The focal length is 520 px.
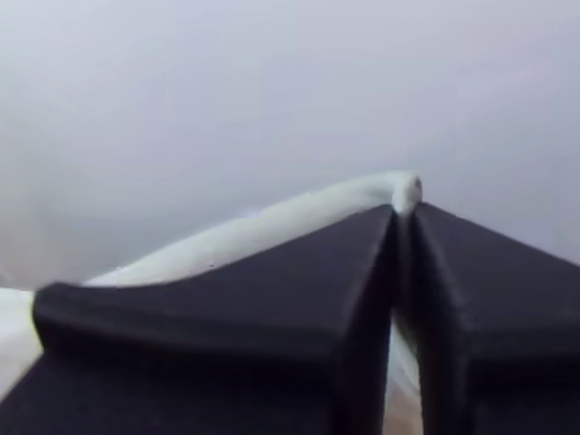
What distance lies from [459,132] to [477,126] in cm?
1.8

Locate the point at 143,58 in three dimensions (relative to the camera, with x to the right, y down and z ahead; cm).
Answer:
(-15.6, -15.3, 50.6)

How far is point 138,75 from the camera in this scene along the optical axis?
0.525m

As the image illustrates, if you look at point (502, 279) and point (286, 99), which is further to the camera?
point (286, 99)

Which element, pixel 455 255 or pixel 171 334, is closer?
pixel 171 334

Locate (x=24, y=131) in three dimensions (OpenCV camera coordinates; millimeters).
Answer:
(-390, -97, 683)

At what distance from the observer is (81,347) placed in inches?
1.87

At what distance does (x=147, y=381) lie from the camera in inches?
1.85

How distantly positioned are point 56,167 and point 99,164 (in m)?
0.101

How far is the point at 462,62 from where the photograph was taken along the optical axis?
388 mm

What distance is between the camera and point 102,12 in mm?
488

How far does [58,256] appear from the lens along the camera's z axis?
89.4 cm

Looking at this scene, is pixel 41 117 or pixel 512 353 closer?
pixel 512 353

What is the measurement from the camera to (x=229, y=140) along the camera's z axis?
0.537 metres

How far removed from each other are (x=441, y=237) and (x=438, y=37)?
0.350 metres

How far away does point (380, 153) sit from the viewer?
479mm

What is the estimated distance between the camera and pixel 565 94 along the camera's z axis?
1.231 feet

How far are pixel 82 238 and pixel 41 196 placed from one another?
0.093 meters

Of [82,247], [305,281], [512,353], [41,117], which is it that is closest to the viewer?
[512,353]

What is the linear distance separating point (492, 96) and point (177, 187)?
38.1 centimetres

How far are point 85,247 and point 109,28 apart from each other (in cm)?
43.3

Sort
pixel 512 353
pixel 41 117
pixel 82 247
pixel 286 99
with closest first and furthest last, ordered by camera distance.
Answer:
pixel 512 353 < pixel 286 99 < pixel 41 117 < pixel 82 247

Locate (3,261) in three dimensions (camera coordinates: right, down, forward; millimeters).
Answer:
(-646, 138, 1049)
